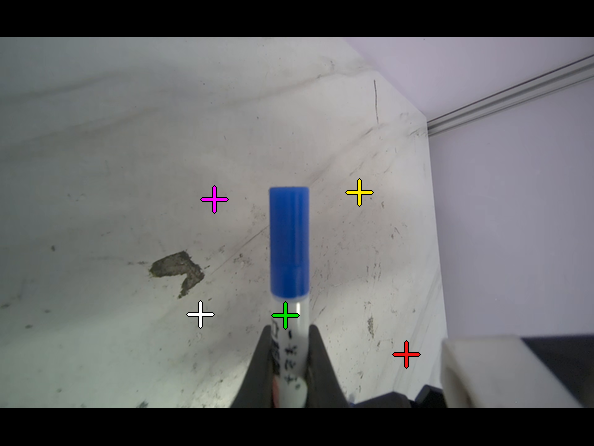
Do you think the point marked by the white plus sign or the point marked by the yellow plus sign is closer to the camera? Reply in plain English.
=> It looks like the point marked by the white plus sign is nearer.
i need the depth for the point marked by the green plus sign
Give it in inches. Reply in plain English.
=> Roughly 2.7 inches from the viewpoint.
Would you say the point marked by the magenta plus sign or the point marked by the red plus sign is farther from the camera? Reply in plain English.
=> Probably the point marked by the red plus sign.
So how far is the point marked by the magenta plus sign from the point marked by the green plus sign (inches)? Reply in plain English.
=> It comes to 4.5 inches.
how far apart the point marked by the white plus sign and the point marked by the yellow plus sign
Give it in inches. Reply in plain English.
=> My estimate is 9.3 inches.
